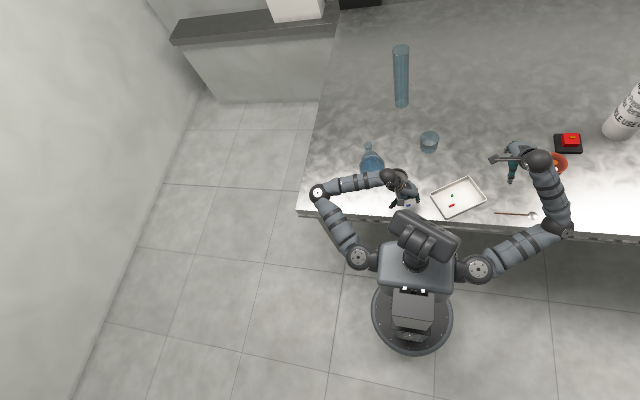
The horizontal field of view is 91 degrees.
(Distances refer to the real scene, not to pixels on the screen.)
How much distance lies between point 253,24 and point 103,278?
2213 millimetres

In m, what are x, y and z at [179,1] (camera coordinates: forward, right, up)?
(2.531, -1.120, 1.583)

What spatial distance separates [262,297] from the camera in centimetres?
222.6

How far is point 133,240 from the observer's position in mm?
2658

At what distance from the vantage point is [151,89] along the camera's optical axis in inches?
107.74

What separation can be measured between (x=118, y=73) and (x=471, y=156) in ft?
8.408

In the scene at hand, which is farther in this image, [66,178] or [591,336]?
[66,178]

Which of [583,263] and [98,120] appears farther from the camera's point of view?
[98,120]

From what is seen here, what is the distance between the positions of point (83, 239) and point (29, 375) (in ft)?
2.858

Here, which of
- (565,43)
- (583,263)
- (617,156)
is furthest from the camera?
(583,263)

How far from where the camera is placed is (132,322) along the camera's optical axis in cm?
238.4

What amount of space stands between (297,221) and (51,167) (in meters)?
1.636

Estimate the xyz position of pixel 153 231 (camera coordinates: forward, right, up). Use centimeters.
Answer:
(270.6, -141.9, -26.9)

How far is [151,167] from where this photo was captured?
9.151 feet

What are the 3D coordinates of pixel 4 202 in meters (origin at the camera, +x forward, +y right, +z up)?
(1.810, -1.799, -0.014)

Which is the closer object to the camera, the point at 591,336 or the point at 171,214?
the point at 591,336

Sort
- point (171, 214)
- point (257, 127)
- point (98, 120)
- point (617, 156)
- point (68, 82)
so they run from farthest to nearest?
point (257, 127), point (171, 214), point (98, 120), point (68, 82), point (617, 156)

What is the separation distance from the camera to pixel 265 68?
263.9 cm

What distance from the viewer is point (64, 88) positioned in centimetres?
207.4

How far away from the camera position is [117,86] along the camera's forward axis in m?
2.431

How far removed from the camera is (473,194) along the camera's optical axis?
4.303ft

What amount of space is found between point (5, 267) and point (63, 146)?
0.796 meters

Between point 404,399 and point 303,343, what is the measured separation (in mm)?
662
